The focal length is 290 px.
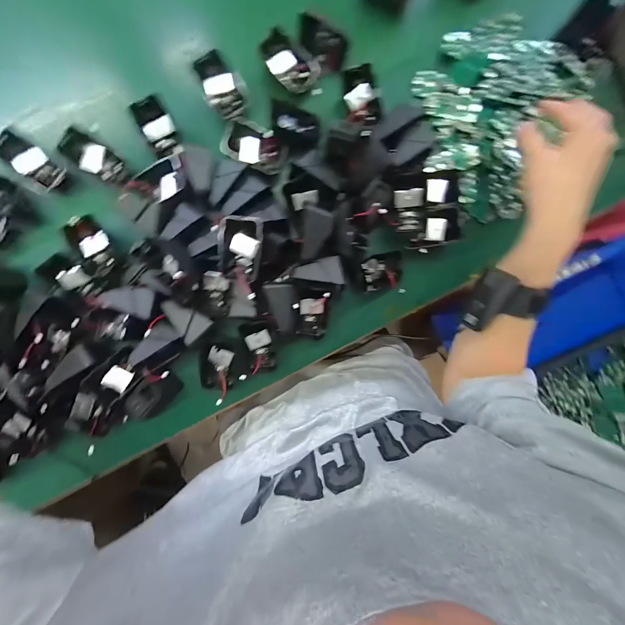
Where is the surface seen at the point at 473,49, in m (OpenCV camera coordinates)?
(0.208, -0.339, 0.368)

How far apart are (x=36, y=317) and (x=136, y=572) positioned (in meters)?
0.28

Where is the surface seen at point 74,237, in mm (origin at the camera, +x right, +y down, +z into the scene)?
(-279, -88, 334)

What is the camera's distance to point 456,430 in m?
0.26

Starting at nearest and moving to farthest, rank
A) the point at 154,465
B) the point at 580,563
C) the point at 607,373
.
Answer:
the point at 580,563 < the point at 607,373 < the point at 154,465

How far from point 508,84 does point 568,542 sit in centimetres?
47.2

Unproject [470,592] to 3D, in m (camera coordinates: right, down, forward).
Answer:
(0.084, 0.149, 0.151)

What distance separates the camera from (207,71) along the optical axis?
34.9 cm

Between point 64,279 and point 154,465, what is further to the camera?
point 154,465

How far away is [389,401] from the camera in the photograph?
15.34 inches

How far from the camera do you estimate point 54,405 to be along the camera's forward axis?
0.34 metres

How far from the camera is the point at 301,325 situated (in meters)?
0.37

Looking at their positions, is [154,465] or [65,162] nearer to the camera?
[65,162]

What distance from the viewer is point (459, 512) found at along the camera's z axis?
190mm

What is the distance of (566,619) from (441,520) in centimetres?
6.5

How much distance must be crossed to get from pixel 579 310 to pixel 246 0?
898 millimetres

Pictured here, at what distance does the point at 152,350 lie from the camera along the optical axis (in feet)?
1.08

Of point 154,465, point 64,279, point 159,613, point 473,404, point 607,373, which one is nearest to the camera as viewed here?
point 159,613

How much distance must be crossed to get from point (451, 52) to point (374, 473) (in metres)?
0.51

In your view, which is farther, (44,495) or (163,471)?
(163,471)

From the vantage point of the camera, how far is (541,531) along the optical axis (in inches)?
6.61

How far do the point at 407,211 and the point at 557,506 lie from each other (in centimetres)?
30.3

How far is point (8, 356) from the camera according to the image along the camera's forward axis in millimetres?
329
